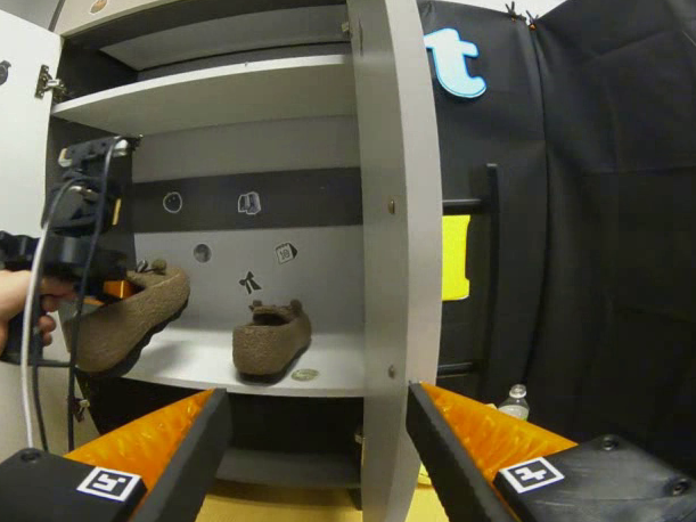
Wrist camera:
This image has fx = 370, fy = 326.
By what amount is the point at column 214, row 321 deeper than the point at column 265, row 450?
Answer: Roughly 17 cm.
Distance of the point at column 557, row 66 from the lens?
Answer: Roughly 86 cm.
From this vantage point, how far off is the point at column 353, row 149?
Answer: Roughly 67 cm.
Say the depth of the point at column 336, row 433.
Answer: Roughly 58 cm.
